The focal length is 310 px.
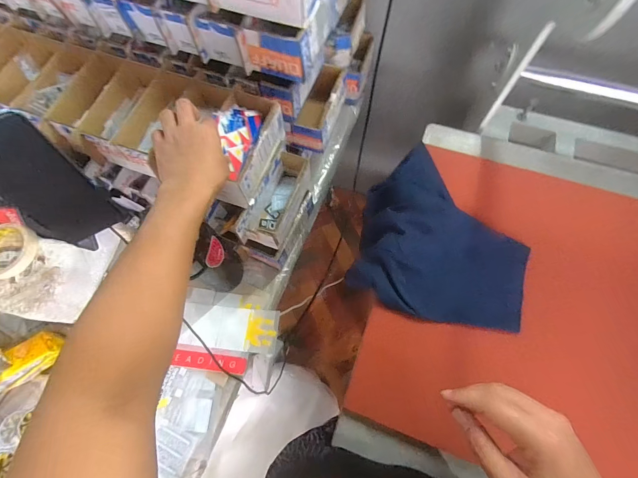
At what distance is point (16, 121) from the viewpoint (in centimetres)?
29.1

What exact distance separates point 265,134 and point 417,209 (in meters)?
0.267

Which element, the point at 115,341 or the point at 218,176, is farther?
the point at 218,176

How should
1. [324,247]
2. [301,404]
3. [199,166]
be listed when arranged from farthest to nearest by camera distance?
1. [324,247]
2. [301,404]
3. [199,166]

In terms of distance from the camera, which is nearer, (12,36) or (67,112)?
(67,112)

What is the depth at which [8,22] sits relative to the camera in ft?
1.921

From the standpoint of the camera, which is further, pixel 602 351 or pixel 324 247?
pixel 324 247

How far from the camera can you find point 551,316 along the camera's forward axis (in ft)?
1.576

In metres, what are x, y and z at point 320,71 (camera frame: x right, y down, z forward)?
(0.004, -0.325, 0.596)

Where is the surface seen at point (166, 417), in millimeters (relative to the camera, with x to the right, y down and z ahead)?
(-266, 310, 543)

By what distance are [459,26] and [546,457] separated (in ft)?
2.656

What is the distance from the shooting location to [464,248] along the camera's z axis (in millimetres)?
484

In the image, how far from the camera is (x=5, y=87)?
1.717 ft

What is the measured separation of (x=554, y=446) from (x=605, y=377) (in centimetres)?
31.7

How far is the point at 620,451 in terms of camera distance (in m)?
0.415

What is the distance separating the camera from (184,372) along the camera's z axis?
57.2 centimetres

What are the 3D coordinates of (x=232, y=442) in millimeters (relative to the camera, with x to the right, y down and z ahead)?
(-257, 606, 933)

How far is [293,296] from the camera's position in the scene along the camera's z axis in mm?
1383

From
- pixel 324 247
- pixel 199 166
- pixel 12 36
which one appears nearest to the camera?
pixel 199 166

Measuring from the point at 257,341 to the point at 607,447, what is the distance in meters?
0.535

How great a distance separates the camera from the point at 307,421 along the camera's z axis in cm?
91.2

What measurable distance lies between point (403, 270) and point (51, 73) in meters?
0.683

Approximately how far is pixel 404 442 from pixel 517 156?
520 mm
